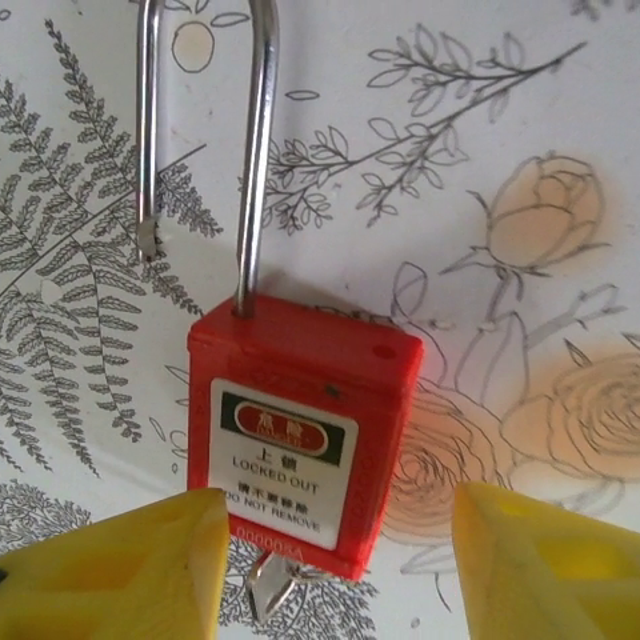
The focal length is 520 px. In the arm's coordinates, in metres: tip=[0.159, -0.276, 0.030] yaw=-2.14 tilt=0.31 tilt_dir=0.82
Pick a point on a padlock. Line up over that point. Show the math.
Padlock: pixel (302, 390)
Where the gripper would land: (341, 510)
Gap right in the picture ≈ -0.006 m
Gap up in the picture ≈ 0.025 m
Picture right, in the arm's axes = (cos(yaw), sin(yaw)) = (cos(-2.14), sin(-2.14)) = (-0.539, -0.842)
Picture up, in the arm's axes = (-sin(yaw), cos(yaw)) = (0.842, -0.539)
Move = gap right * picture right + gap up * picture up = -0.006 * (-0.539, -0.842) + 0.025 * (0.842, -0.539) = (0.024, -0.008) m
New position = tip + move = (0.159, -0.276) + (0.024, -0.008) = (0.183, -0.284) m
Length of the move = sqrt(0.024^2 + (-0.008)^2) = 0.025 m
Lined up already (within 0.02 m)? 0.025 >= 0.02, so no
